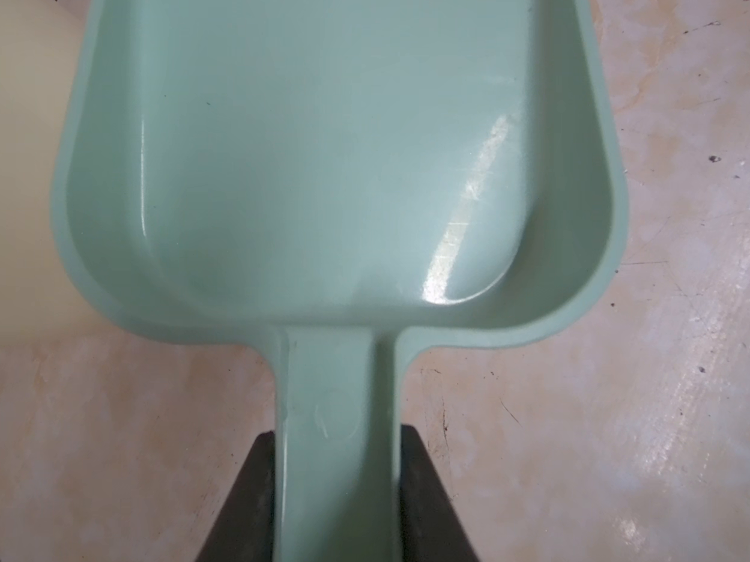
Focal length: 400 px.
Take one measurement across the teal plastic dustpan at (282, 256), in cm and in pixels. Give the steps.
Real size ≈ 12.4 cm
Edge pixels: (59, 250), (613, 267)
Size in pixels = √((613 − 59)² + (267 − 250)²) = 554 px
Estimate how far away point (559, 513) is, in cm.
22.1
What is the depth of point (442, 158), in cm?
12.5
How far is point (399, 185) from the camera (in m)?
0.12
